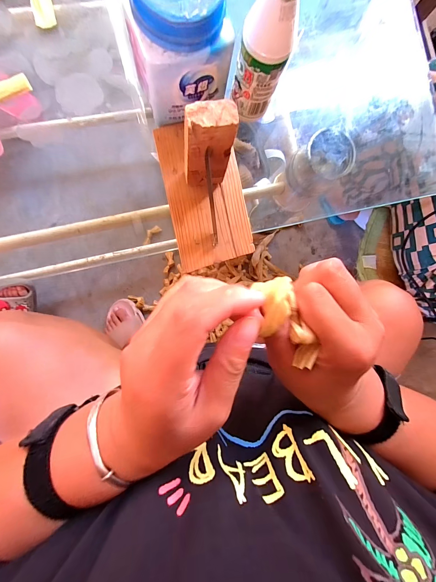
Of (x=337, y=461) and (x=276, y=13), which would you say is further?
(x=276, y=13)

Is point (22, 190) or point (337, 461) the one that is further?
point (22, 190)

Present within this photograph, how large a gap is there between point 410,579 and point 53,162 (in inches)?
37.49

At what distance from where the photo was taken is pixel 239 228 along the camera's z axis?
30.2cm

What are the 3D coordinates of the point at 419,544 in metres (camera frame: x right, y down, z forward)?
(0.119, 0.149, 0.152)

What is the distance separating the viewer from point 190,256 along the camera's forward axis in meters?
0.295

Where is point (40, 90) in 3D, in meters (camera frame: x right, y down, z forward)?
(-0.215, -0.243, 0.312)

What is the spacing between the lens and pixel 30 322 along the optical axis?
0.362 meters

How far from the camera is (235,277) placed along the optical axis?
767mm

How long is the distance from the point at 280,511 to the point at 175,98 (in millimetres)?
361

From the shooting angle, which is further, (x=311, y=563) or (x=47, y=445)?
(x=47, y=445)

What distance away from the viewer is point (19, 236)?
0.389m

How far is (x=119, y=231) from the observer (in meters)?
0.754

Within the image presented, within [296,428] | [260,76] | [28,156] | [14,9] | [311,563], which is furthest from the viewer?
[28,156]

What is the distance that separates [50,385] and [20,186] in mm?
629

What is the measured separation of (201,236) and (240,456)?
0.220 meters

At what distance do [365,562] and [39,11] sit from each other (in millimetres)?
597

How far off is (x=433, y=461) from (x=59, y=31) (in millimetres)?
608

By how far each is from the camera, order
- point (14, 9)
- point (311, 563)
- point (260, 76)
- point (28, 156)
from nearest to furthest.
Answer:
point (311, 563)
point (260, 76)
point (14, 9)
point (28, 156)

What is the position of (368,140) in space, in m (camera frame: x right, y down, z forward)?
(0.211, -0.212, 0.361)

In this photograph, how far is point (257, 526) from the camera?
0.163 meters

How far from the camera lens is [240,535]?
158 millimetres

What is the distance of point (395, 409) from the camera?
209 millimetres
